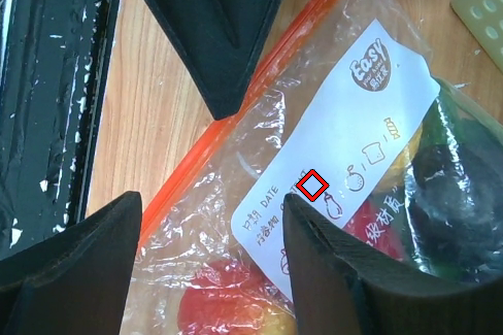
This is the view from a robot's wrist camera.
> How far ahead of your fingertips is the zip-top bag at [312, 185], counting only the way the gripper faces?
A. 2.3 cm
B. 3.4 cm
B
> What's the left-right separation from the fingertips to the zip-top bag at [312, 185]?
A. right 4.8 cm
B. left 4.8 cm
A
